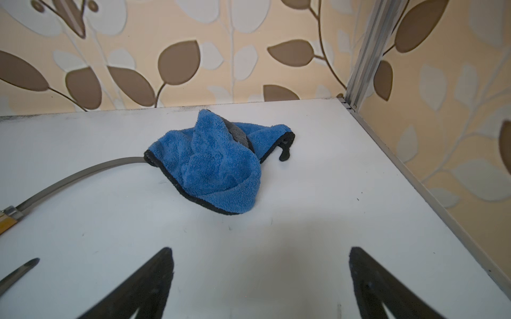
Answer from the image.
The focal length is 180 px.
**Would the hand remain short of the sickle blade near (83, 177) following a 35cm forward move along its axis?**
No

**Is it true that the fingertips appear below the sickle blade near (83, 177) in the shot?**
Yes

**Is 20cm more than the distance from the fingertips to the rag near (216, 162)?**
Yes

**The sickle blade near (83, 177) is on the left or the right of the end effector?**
left

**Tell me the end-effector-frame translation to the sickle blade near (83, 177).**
Left 27.7cm, down 6.4cm, forward 17.1cm

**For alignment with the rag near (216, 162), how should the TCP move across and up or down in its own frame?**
Left 6.2cm, down 3.2cm

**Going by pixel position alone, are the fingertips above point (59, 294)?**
Yes

